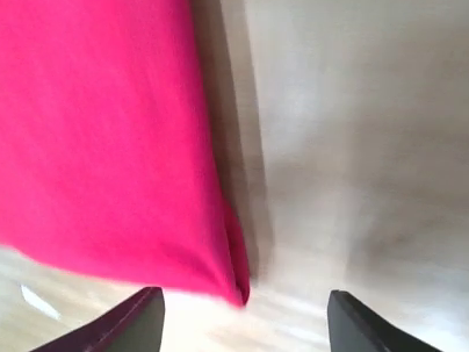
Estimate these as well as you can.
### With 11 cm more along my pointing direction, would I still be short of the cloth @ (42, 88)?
No.

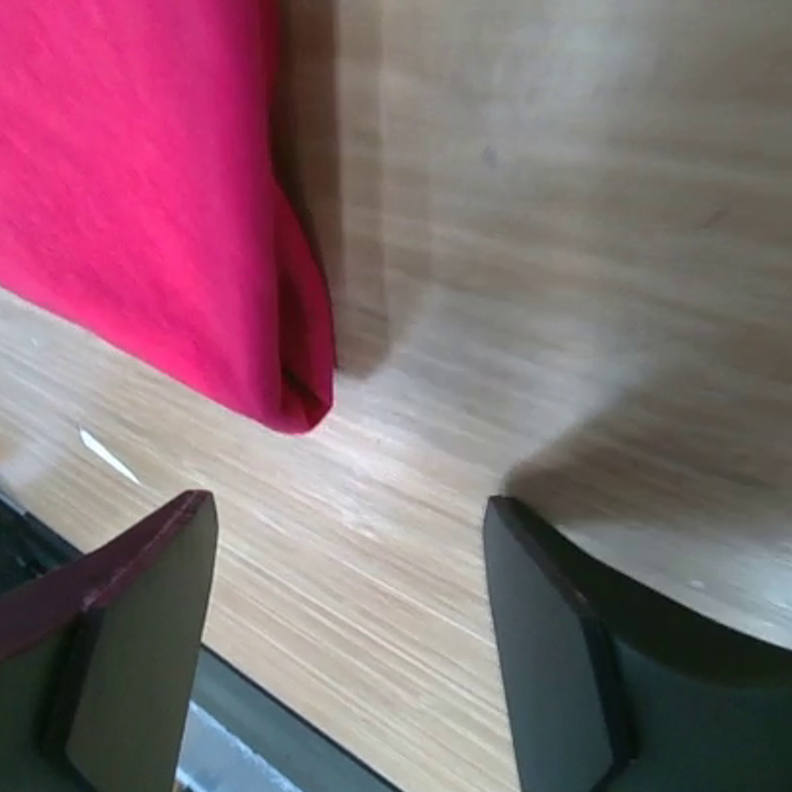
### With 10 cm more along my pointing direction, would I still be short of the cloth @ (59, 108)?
No.

